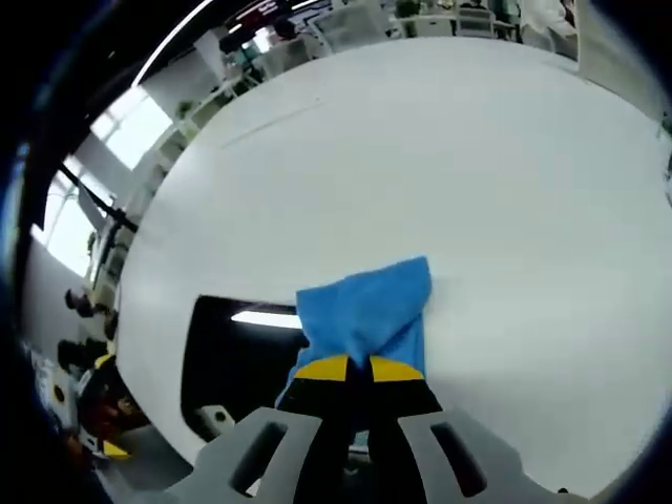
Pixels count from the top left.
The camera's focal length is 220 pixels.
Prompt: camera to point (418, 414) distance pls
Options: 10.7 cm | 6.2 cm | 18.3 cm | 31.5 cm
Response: 6.2 cm

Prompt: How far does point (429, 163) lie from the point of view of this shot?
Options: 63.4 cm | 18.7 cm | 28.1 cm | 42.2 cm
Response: 18.7 cm

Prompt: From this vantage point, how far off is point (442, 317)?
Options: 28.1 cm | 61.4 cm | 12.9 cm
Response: 12.9 cm

